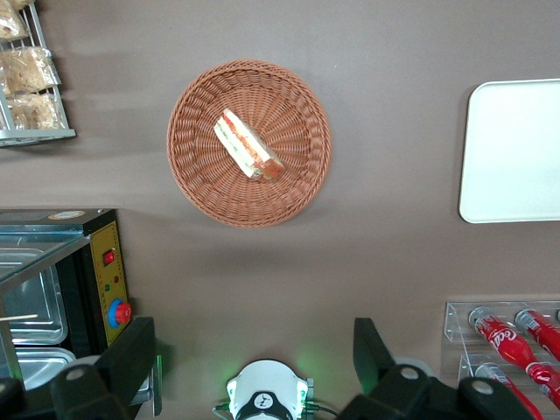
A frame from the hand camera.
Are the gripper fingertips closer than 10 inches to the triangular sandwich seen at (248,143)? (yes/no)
No
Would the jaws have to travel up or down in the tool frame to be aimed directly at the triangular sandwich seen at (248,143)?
Up
